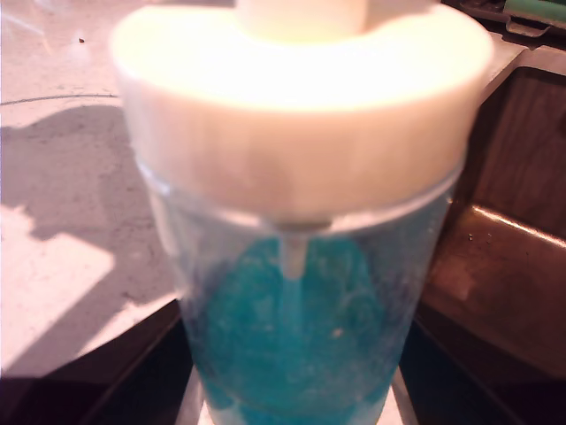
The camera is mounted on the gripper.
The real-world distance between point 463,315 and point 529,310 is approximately 0.07 m.
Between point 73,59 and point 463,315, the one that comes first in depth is point 73,59.
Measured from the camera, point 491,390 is 0.08 m away.
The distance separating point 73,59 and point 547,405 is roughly 0.42 m.
